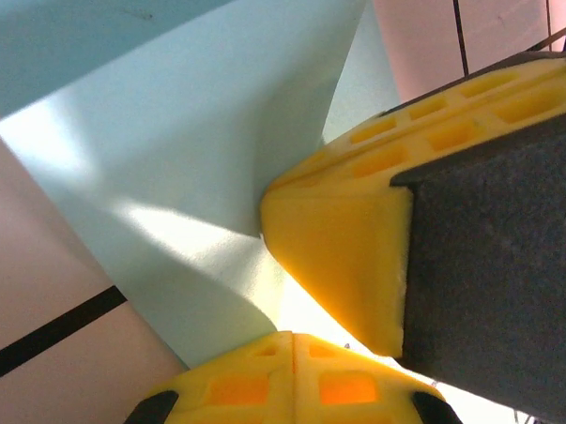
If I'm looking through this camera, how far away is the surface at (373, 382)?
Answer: 0.069 m
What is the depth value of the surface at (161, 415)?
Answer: 0.058 m
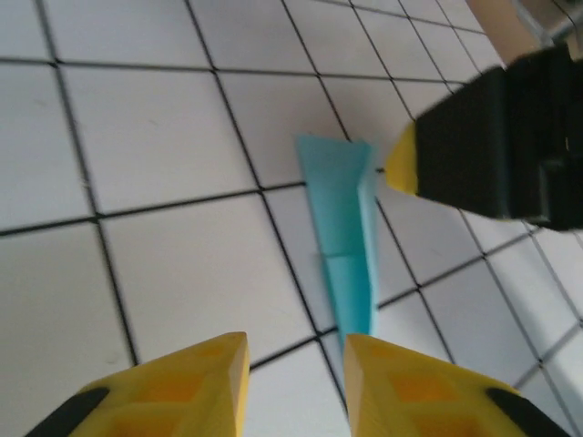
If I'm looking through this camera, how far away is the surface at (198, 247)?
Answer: 0.205 m
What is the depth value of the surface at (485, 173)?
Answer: 0.137 m
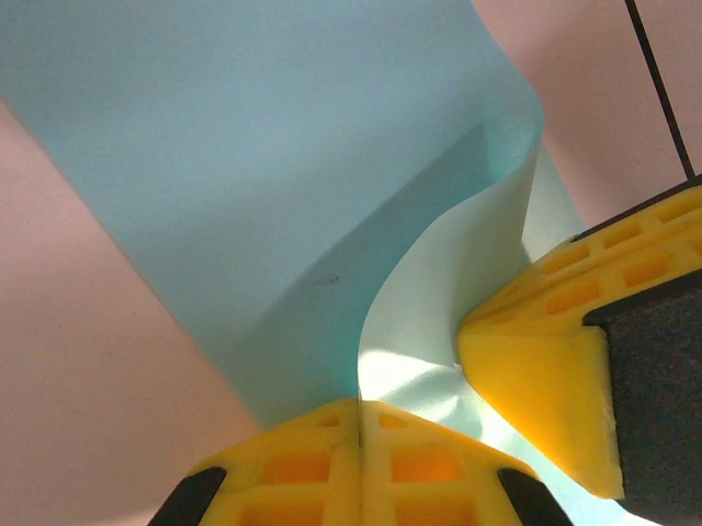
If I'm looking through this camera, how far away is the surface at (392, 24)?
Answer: 0.099 m
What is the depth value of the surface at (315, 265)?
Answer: 0.093 m
